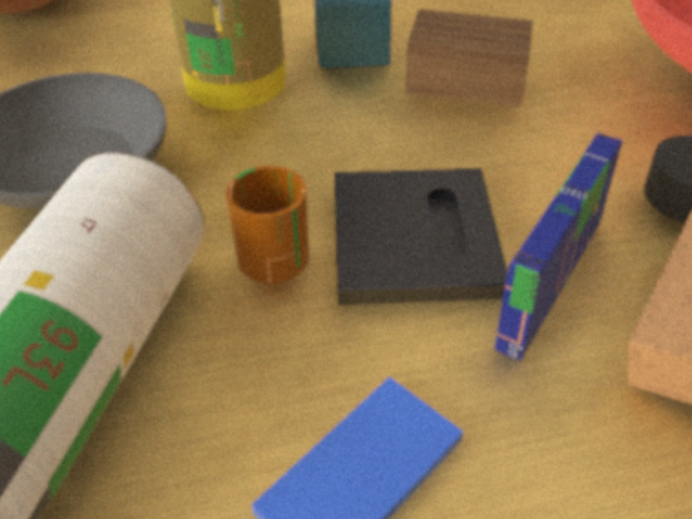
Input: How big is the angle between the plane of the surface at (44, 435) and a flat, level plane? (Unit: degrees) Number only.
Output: 66
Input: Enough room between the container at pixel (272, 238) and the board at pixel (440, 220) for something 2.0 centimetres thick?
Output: No
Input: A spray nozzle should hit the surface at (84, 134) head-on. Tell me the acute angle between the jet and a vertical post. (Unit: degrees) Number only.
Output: 3
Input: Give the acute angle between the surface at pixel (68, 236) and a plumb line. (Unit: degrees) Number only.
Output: 85
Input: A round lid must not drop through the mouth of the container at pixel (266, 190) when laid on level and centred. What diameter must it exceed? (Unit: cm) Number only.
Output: 2.6
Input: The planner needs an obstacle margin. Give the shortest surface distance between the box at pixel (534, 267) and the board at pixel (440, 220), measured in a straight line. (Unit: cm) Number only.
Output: 0.5
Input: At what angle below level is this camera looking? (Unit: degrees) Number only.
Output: 45
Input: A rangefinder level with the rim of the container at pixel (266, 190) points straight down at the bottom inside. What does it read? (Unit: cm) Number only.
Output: 3.3
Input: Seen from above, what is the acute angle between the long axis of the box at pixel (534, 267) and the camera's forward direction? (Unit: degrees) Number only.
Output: 34
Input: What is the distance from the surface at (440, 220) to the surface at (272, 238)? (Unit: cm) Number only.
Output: 7.7
